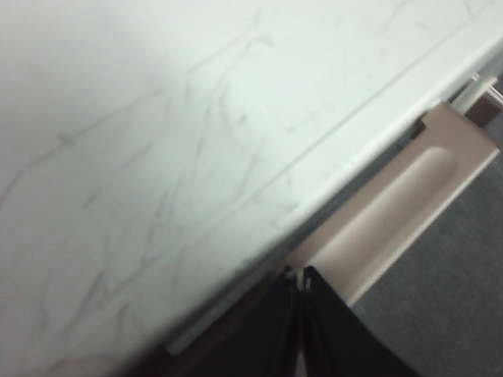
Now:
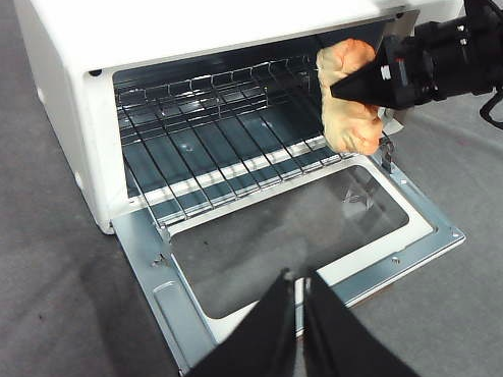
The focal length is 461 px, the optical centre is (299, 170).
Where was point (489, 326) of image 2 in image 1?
out of view
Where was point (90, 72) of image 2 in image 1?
out of view
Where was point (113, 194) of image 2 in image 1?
out of view
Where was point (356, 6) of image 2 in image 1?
[455, 36]
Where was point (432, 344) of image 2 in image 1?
out of view
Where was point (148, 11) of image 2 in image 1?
out of view
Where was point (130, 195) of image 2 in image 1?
out of view
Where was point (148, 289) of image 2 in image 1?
out of view
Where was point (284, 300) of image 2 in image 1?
on the gripper
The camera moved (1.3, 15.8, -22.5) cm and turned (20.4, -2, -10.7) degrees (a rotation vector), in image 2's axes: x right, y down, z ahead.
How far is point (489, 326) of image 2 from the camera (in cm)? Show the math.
Match in image 1: out of view, so can't triangulate
Depth by eye: about 44.3 cm
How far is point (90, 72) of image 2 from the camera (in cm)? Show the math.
Match in image 1: out of view, so can't triangulate
Depth by eye: about 27.8 cm
